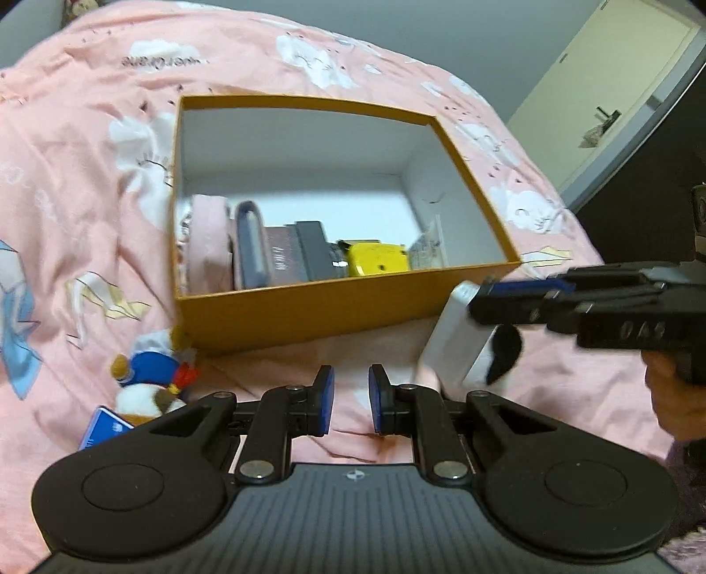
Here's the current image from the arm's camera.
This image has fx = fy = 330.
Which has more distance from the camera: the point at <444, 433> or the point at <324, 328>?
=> The point at <324, 328> is the more distant one.
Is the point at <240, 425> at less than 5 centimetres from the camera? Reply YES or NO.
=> NO
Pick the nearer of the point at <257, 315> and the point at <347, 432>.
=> The point at <257, 315> sits closer.
